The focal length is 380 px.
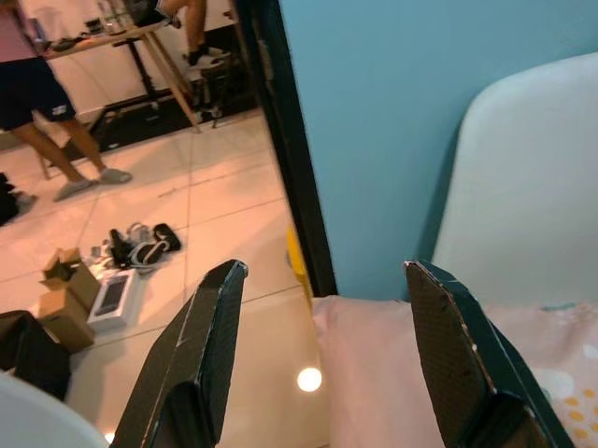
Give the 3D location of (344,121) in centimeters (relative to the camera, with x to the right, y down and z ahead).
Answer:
(4.3, -10.6, 40.1)

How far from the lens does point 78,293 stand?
49.20 inches

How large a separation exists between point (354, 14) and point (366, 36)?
0.076 ft

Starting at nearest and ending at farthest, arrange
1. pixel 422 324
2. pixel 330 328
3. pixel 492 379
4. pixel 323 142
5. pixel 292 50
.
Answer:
1. pixel 492 379
2. pixel 422 324
3. pixel 292 50
4. pixel 323 142
5. pixel 330 328

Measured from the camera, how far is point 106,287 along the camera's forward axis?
1353mm

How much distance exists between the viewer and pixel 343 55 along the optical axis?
36.3 cm

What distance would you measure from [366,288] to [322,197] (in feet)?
0.582

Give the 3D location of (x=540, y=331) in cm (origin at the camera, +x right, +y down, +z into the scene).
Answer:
(23.3, 10.7, 37.4)

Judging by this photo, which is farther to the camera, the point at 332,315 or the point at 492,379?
the point at 332,315

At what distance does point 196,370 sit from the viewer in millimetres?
68

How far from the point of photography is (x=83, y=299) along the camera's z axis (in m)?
1.264

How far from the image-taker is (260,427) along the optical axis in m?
0.901

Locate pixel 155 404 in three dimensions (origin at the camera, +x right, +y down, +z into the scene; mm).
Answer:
(-25, 31, 64)

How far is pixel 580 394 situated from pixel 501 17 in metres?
0.349

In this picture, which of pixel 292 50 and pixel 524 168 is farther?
pixel 524 168

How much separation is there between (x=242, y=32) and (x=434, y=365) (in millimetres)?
357

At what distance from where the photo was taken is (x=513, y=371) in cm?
6.9

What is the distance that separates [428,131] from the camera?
42.4 centimetres

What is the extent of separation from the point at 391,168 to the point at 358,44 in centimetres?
14.4

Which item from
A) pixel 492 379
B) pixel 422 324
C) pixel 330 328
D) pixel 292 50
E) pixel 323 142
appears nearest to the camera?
pixel 492 379

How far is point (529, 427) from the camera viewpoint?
6.6 centimetres

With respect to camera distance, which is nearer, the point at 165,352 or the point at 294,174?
the point at 165,352

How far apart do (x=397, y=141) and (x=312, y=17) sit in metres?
0.159
